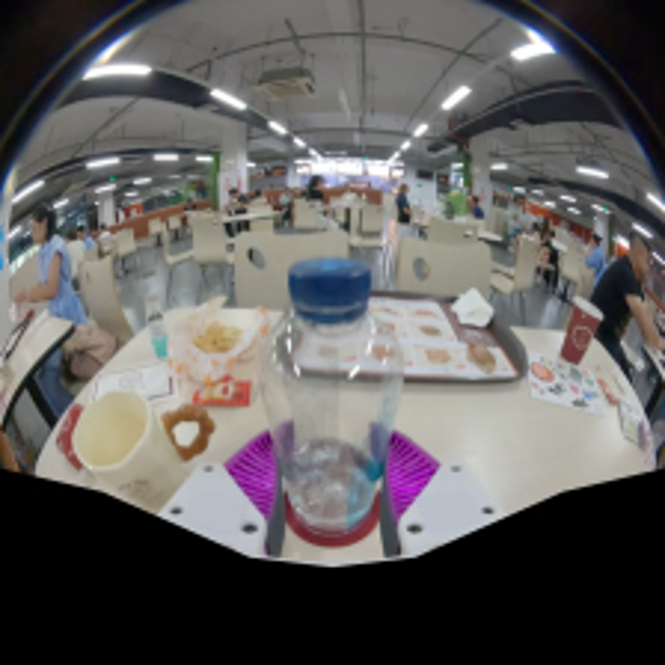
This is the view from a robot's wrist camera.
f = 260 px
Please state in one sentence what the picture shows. The picture shows a clear bottle with a blue cap held by a gripper above a table in a busy dining area.
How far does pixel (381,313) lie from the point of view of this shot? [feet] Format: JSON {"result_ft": 1.7}
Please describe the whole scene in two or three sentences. A wide-angle view shows a gripper with purple ribbed fingers around a transparent bottle, in front of a pale table holding a tray, cups, fries and assorted packaging. Beyond it is a large dining hall with light-coloured chairs and tables, where several people are present. Strip lights hang from the grey ceiling.
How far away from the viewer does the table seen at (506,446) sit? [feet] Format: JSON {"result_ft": 0.8}
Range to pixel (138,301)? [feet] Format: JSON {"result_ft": 7.8}
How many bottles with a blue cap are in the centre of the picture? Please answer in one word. One
